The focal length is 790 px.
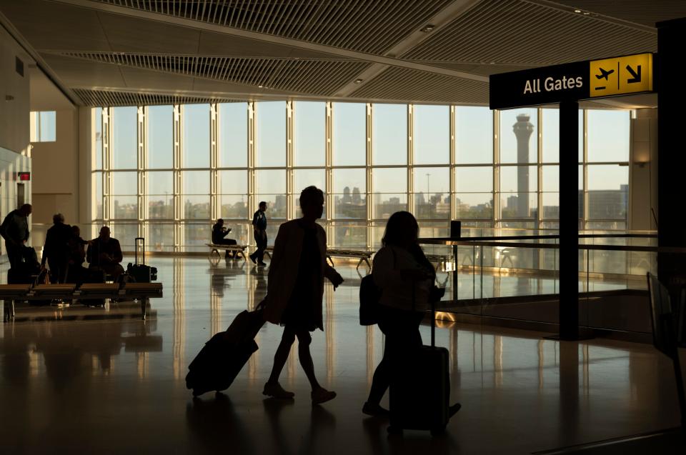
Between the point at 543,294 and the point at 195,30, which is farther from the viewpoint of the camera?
the point at 195,30

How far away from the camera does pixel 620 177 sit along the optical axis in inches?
1016

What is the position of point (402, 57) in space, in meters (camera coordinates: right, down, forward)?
(1.23, -3.50, 16.28)

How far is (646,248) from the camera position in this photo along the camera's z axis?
8.14 m

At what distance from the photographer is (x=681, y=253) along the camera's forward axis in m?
7.94

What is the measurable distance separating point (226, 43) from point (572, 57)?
696 centimetres

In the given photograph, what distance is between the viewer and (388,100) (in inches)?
926

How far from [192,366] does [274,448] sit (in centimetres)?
149

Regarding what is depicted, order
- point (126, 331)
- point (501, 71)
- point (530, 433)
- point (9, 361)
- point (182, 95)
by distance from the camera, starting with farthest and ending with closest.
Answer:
point (182, 95) → point (501, 71) → point (126, 331) → point (9, 361) → point (530, 433)

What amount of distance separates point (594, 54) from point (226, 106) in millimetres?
15894

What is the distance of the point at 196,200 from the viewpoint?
29.0 meters

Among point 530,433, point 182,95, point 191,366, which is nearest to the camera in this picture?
point 530,433

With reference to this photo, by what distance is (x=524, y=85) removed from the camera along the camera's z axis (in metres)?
8.32

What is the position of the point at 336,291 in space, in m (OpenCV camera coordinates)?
(-0.11, 1.13, 13.83)

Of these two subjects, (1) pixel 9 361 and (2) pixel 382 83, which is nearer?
(1) pixel 9 361

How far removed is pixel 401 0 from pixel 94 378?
8124 millimetres

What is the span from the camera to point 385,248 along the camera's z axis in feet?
16.2

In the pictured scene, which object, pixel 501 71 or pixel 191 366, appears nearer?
pixel 191 366

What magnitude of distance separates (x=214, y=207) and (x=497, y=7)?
1809 cm

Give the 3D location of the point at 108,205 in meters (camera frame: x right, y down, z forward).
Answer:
(-8.79, -0.83, 29.59)

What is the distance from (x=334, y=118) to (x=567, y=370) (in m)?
21.8

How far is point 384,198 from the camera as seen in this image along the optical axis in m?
27.6

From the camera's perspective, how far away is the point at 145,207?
96.4 feet
